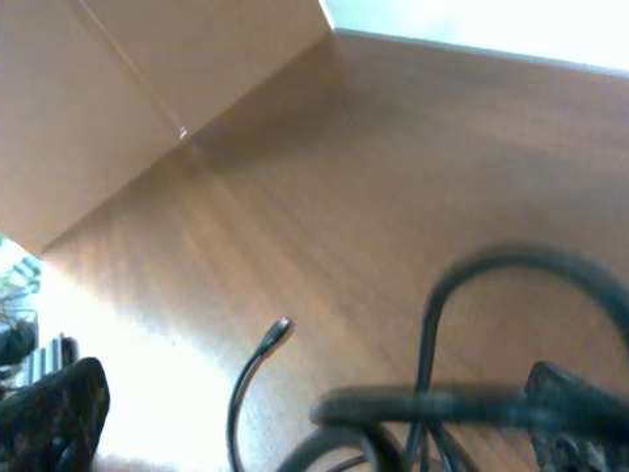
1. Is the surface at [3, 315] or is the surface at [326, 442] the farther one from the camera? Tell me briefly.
Farther: the surface at [3, 315]
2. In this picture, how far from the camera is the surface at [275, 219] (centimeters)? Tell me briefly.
About 59.0 cm.
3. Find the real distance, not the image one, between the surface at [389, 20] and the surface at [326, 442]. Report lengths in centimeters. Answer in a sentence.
The distance is about 73.6 cm.
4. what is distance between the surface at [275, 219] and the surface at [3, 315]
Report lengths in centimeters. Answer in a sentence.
They're about 268.2 cm apart.
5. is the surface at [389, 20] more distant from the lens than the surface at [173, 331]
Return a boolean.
True
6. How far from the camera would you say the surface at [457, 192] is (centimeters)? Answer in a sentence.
Its depth is about 47.2 cm.
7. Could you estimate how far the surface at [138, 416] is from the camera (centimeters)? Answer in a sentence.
The depth is 46.5 cm.
